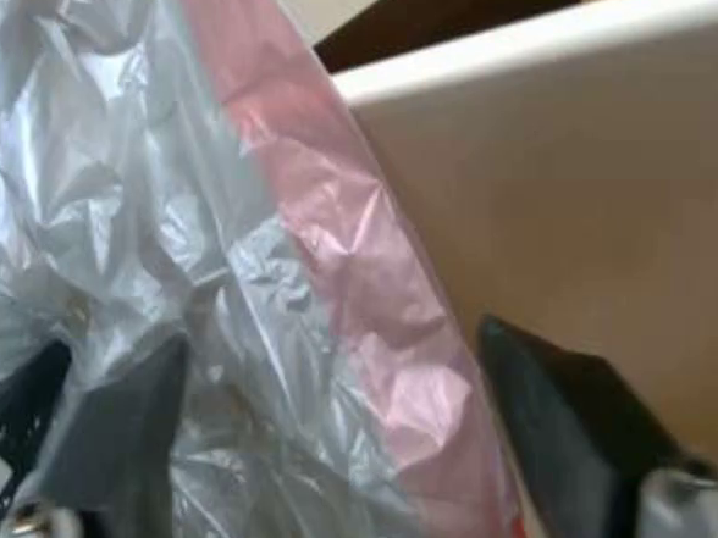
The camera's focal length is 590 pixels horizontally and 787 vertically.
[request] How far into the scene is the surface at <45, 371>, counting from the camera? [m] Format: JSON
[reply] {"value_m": 0.171}
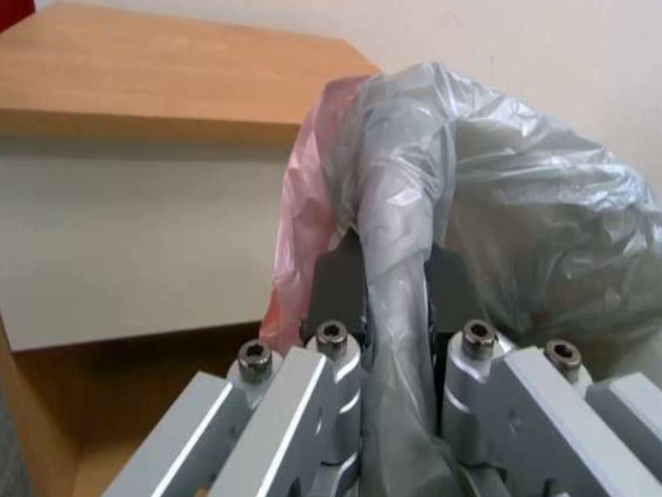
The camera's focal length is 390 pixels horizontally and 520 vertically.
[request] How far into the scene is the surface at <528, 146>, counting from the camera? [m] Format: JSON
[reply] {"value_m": 0.144}
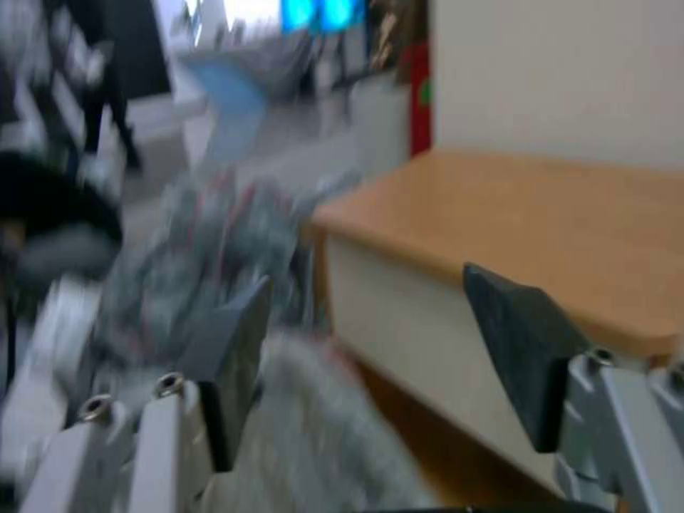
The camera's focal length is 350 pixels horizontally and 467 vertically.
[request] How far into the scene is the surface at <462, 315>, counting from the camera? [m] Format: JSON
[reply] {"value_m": 0.383}
